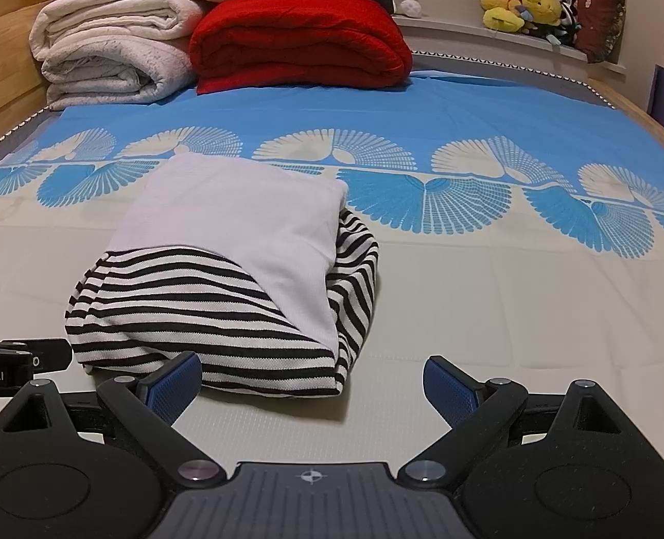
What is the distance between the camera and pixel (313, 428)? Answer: The camera is 0.280 m from pixel (313, 428).
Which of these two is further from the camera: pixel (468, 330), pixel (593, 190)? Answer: Pixel (593, 190) is further.
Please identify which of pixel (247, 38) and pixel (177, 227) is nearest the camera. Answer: Pixel (177, 227) is closest.
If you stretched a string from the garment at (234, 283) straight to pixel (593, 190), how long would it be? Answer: About 0.621 m apart.
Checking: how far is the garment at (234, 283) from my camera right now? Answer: 0.309 m.
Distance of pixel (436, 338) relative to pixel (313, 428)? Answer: About 0.140 m, straight-line.
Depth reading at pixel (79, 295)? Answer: Depth: 0.311 m.
